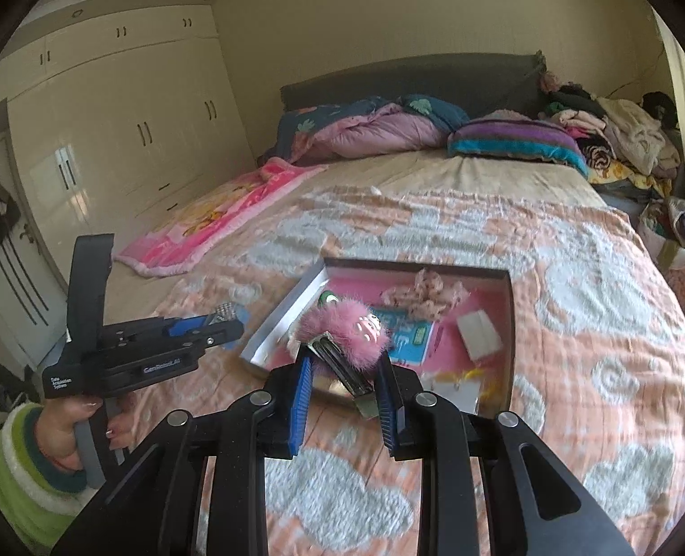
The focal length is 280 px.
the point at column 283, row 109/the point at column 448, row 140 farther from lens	point at column 283, row 109
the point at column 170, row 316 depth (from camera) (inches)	19.3
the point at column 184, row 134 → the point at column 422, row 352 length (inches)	106.9
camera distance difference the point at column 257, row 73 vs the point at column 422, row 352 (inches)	70.4
